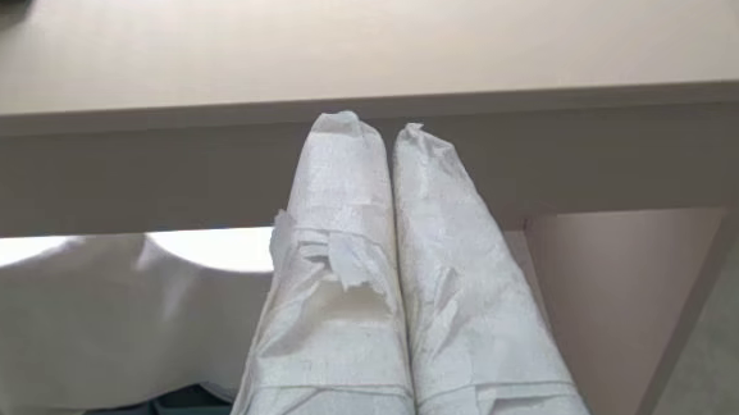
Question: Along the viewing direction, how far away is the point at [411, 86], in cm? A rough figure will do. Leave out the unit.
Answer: 43

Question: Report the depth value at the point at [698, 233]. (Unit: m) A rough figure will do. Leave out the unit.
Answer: 0.56

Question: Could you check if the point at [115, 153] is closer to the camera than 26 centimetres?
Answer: no

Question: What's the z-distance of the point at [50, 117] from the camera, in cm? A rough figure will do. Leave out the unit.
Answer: 41

